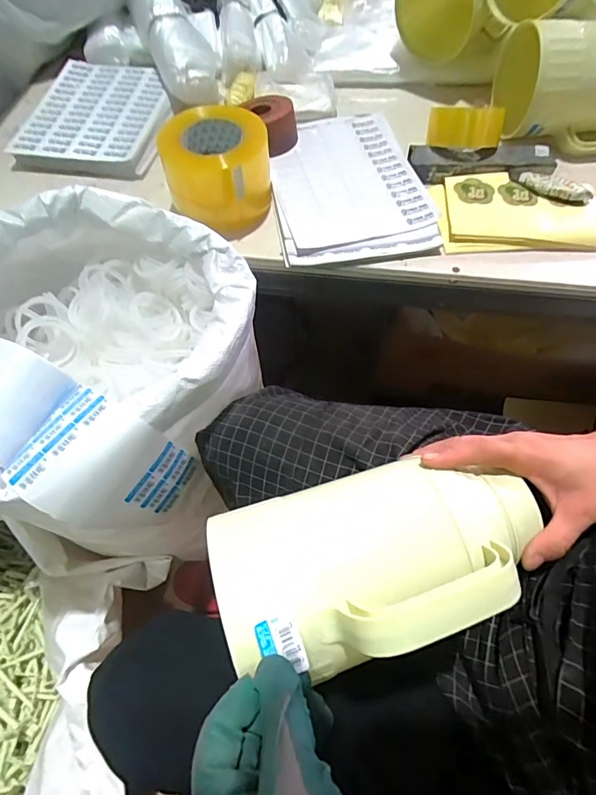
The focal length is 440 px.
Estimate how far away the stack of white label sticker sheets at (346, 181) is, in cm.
62.7
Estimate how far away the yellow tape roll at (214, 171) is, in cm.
58.5
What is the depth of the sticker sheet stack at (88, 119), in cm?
71.3
